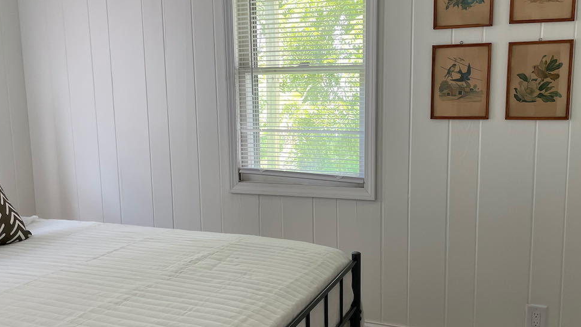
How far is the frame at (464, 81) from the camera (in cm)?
243.0
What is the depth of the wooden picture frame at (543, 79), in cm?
231.9
